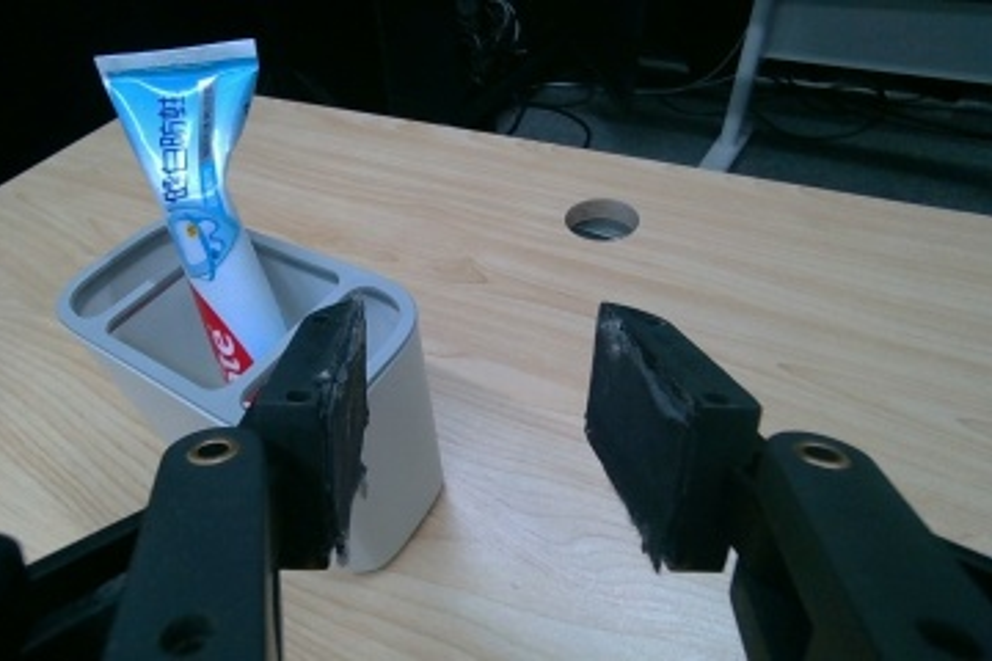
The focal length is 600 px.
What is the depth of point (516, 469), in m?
0.288
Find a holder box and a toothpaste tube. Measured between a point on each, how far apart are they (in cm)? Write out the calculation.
Holder box: at (125, 309), depth ≈ 23.4 cm
Toothpaste tube: at (183, 89), depth ≈ 22.0 cm
Gap across the image ≈ 8.6 cm
Depth gap = 23.4 - 22.0 = 1.4 cm
Distance = √(gap across the image² + depth gap²) = √(8.6² + 1.4²) = 8.7 cm
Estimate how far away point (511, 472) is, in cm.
28.7
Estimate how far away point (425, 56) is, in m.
1.496
